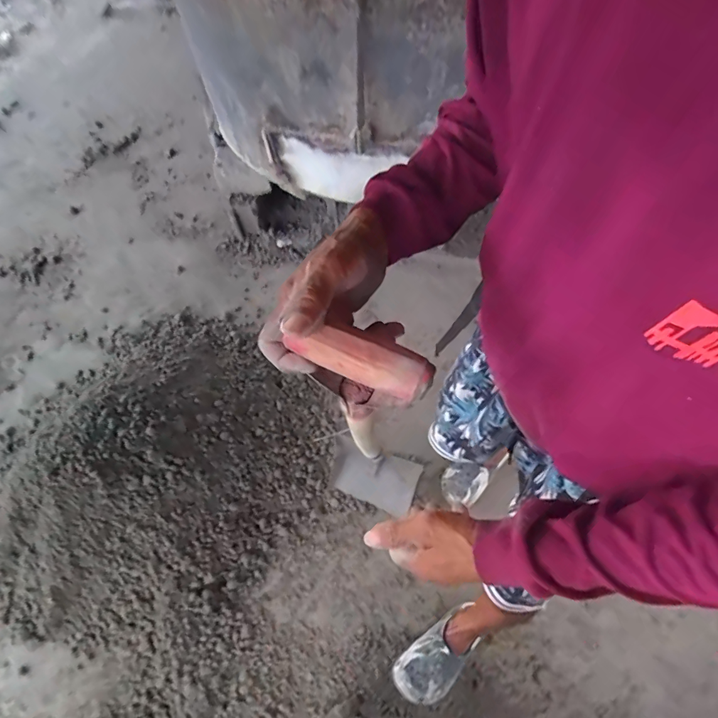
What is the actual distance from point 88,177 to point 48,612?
1.935 metres

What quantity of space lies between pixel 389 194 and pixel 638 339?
226mm

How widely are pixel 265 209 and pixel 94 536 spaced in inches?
51.33

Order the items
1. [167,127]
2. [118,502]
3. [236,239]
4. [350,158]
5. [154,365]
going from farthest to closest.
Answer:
[167,127]
[236,239]
[154,365]
[118,502]
[350,158]

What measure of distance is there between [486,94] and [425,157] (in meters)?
0.073

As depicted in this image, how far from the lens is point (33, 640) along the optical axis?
1.114m

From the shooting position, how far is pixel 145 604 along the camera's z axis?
3.590 feet

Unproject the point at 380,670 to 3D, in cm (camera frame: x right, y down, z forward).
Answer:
(5.4, 77.8, 102.9)

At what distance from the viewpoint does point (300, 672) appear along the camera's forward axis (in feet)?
3.437

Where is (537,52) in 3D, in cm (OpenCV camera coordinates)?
(9.9, -17.1, 22.9)

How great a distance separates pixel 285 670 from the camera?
3.447 feet

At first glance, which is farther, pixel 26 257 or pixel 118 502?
pixel 26 257

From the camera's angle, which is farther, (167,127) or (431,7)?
(167,127)

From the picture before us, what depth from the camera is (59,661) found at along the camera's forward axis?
3.568ft

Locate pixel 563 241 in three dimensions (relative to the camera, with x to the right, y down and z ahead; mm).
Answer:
(126, -72, 253)

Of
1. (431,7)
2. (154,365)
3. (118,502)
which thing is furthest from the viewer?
(154,365)

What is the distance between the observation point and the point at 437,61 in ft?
2.542

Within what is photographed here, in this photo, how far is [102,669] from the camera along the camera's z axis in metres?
1.083

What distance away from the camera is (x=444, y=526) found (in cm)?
35.8

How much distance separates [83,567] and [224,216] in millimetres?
1523

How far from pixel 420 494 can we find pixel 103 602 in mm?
900

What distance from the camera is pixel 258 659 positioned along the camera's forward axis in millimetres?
1064

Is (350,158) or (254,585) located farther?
(254,585)
